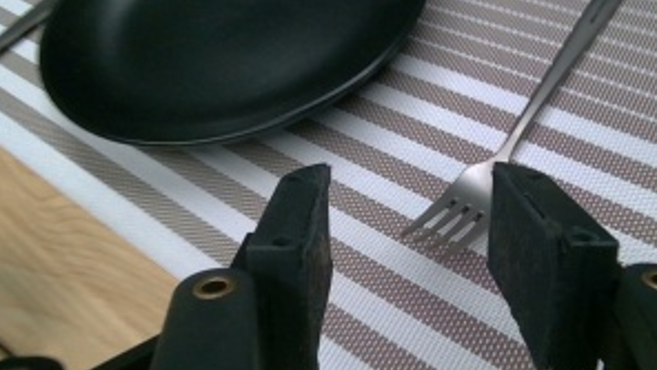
The depth of the plate @ 238,16 is 27.3 cm.
From where the picture was taken, the fork @ 524,118 is about 20.5 cm away.
Pixel 112,74 appears at a camera distance of 26.3 cm.
Pixel 489,7 is at a depth of 24.7 cm.
